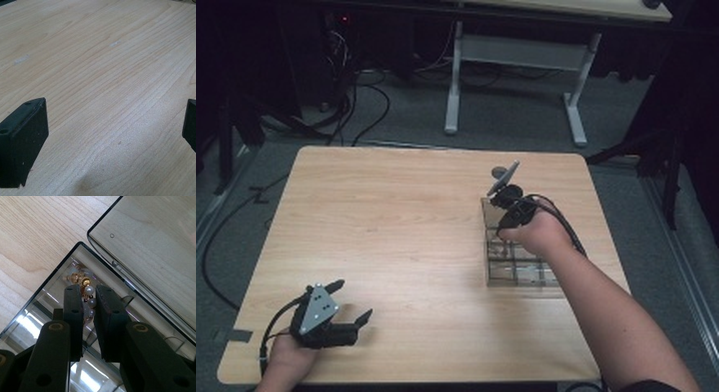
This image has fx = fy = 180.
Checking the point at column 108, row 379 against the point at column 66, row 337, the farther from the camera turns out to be the point at column 108, row 379.
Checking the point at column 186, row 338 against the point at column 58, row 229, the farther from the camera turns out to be the point at column 186, row 338.
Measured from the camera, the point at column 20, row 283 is 162 millimeters away.
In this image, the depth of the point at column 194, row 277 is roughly 185 millimeters.
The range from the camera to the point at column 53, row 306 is 167 millimeters.
